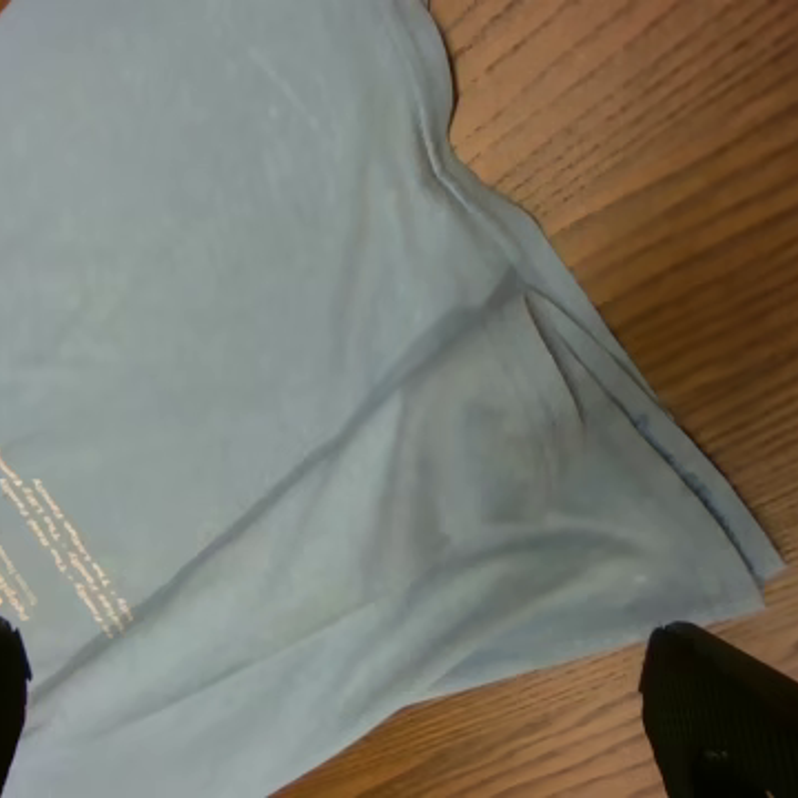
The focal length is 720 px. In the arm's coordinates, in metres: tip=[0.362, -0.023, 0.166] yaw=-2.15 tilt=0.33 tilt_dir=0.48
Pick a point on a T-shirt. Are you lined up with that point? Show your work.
T-shirt: at (169, 389)
Where the gripper would land: (474, 369)
Error right in the picture: about -0.123 m
Error up in the picture: about -0.017 m
Picture right, in the arm's axes = (cos(yaw), sin(yaw)) = (cos(-2.15), sin(-2.15)) = (-0.547, -0.837)
Picture up, in the arm's axes = (-sin(yaw), cos(yaw)) = (0.837, -0.547)
Move = error right * picture right + error up * picture up = -0.123 * (-0.547, -0.837) + (-0.017) * (0.837, -0.547) = (0.053, 0.112) m
Goal = tip + move = (0.362, -0.023) + (0.053, 0.112) = (0.415, 0.089) m
Length of the move = sqrt(0.053^2 + 0.112^2) = 0.124 m
Lined up (within 0.02 m)? 0.124 >= 0.02, so no
